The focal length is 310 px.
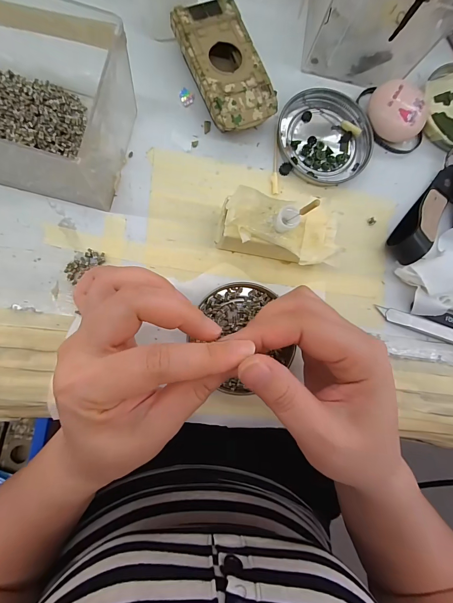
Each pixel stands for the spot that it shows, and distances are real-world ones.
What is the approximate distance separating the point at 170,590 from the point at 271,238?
221mm

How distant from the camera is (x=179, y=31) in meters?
0.223

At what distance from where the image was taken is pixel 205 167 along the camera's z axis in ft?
0.787

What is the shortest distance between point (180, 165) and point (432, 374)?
0.260 m

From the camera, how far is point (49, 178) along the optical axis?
8.60 inches

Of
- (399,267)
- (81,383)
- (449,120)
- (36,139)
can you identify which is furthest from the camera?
(449,120)

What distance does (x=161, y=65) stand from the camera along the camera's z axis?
24.5cm

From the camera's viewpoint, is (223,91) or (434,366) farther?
(434,366)

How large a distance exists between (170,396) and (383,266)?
0.202 m

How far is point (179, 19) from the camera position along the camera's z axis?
0.728 feet

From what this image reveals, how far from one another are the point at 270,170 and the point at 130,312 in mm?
173

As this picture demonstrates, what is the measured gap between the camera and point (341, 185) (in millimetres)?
253

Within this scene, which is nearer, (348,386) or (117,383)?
(117,383)

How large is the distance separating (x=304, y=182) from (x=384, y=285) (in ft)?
0.350

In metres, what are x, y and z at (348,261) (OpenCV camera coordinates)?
(0.100, -0.033, 0.250)

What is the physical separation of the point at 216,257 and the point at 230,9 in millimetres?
186

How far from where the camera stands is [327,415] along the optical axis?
14.6 centimetres

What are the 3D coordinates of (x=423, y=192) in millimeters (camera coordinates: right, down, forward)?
(168, -93, 260)

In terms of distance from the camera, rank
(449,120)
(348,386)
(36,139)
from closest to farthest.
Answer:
(348,386) < (36,139) < (449,120)

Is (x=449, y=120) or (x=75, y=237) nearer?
(x=75, y=237)

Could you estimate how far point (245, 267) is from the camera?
235 mm

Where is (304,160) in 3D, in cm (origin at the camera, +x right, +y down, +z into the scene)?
(6.4, -11.6, 25.1)

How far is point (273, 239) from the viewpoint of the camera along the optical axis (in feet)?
0.677
